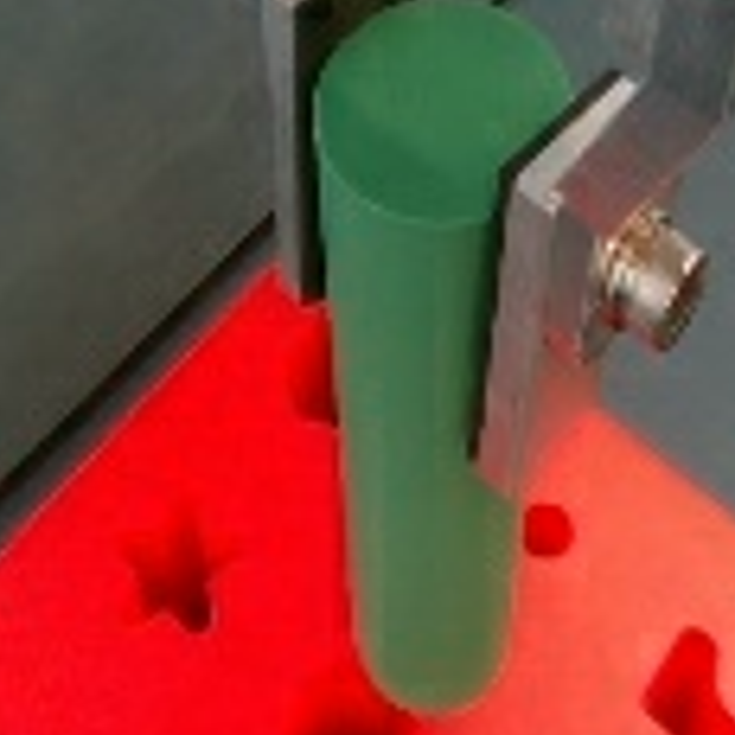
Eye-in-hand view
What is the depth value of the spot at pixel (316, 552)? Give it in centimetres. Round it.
It's 29cm away.
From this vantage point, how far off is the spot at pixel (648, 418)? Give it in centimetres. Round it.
Somewhere near 37cm.
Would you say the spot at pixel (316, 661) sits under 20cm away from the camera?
No.
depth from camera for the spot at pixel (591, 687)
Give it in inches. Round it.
I'd say 10in.
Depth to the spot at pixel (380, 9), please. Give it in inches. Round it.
About 5in.
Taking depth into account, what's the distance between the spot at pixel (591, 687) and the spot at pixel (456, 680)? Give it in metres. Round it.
It's about 0.09m.
